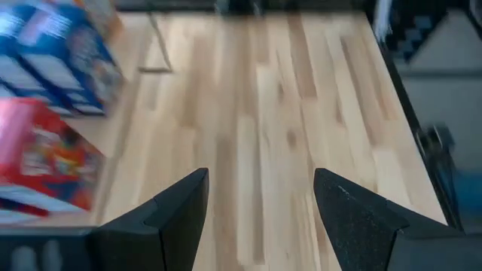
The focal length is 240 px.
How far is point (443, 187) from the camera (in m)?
0.44
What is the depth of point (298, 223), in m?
0.42
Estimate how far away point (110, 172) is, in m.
0.46
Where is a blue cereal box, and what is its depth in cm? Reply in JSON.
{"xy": [62, 49], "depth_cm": 24.6}
